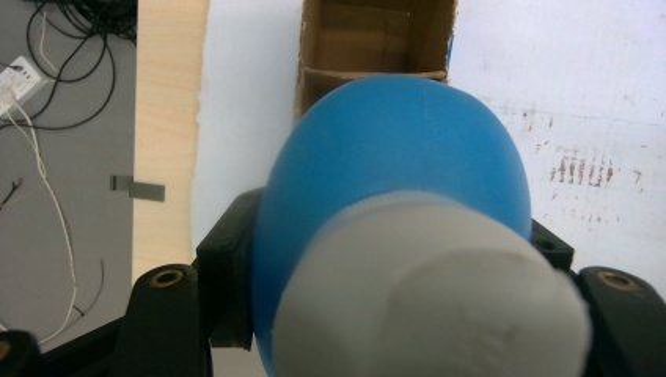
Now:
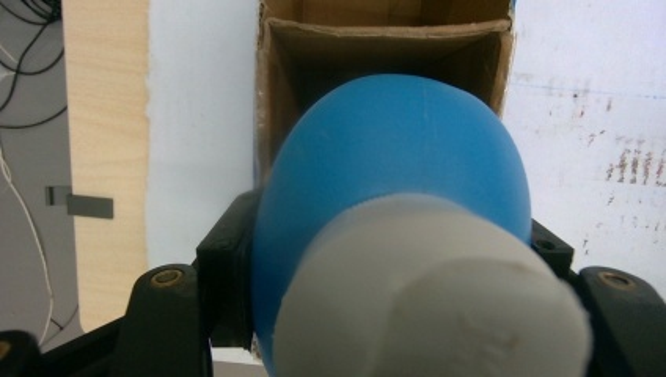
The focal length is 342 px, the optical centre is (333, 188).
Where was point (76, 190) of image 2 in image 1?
[136, 178]
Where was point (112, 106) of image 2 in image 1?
[169, 113]
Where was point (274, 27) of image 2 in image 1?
[306, 73]
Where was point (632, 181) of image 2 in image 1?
[570, 181]
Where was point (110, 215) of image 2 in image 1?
[162, 199]
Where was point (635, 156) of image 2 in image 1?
[572, 162]
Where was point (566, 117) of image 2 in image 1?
[518, 130]
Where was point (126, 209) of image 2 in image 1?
[175, 194]
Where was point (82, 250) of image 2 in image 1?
[138, 226]
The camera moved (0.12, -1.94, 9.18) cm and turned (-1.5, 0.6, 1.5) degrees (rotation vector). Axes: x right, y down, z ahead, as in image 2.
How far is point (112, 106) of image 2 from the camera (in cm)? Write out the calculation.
In image 1: (169, 113)
Lens distortion: small
Corrected for the turn = (169, 113) rotated by (1.5, -0.6, -1.5) degrees = (162, 108)
Disparity in x = 162 - 112 = 50 px
Pixels from centre = 162 - 333 = -171 px
Depth = (focal length · move right - pixels from centre · move ahead) / disparity = (342 · 0.12 - (-171) · 9.18) / 50 = (41.04 - (-1569.78)) / 50 = 1610.82 / 50 = 32.2 cm
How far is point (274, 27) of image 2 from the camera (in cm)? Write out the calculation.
In image 1: (306, 73)
Lens distortion: small
Corrected for the turn = (306, 73) rotated by (1.5, -0.6, -1.5) degrees = (299, 64)
Disparity in y = 64 - 27 = 37 px
Pixels from centre = 64 - 188 = -124 px
Depth = (focal length · move down - pixels from centre · move ahead) / disparity = (342 · (-1.94) - (-124) · 9.18) / 37 = (-663.48 - (-1138.32)) / 37 = 474.84 / 37 = 12.8 cm
